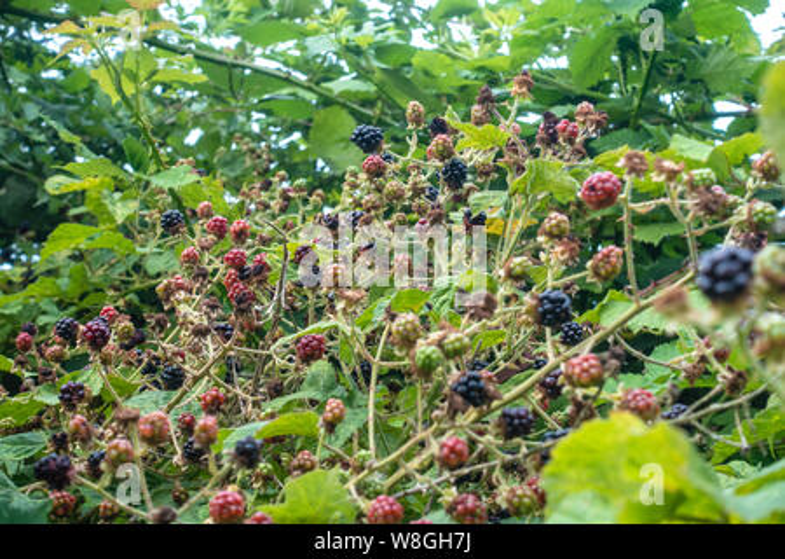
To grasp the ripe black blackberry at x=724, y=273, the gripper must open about 2 centimeters.
